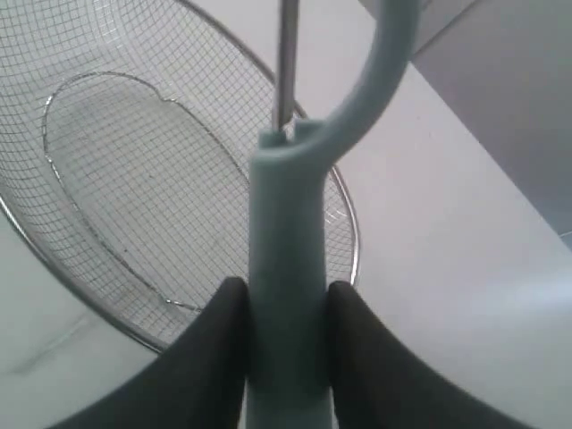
Given the basket at (344, 210) and the peeler at (286, 242), the farther one from the lens is the basket.
The camera depth at point (472, 33) is nine hundred fifty-nine millimetres.
Looking through the camera, point (491, 110) is about one thousand twenty millimetres away.
As for point (391, 174) and point (159, 278), the farther away is point (391, 174).
